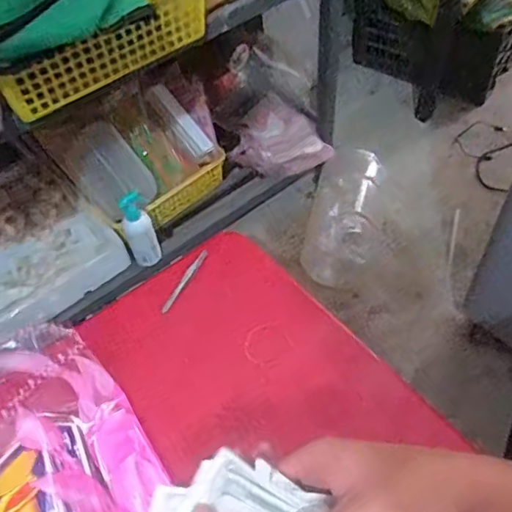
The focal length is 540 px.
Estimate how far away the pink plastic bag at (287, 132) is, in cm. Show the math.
Edges: (250, 110), (325, 162)
True size across the line of sight ≈ 20.5 cm
Size in pixels = √((325 − 250)² + (162 − 110)²) = 91 px
Depth = focal length × true size ÷ size in pixels = 540 × 20.5 ÷ 91 = 121.6 cm
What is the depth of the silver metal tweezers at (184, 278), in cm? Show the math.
Edges: (206, 250), (161, 313)
True size across the line of sight ≈ 8.4 cm
Size in pixels = √((206 − 161)² + (313 − 250)²) = 77 px
Depth = focal length × true size ÷ size in pixels = 540 × 8.4 ÷ 77 = 58.9 cm
